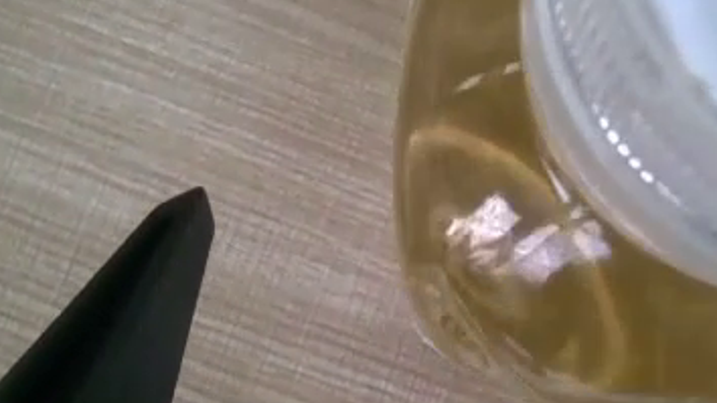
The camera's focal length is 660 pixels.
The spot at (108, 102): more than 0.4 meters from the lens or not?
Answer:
Nope.
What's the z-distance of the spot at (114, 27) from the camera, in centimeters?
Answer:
20.4 centimeters.
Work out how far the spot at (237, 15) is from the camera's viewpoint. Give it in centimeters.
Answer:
20.4 centimeters.
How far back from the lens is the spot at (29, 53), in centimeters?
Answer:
20.4 centimeters.
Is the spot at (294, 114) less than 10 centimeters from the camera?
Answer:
Nope.
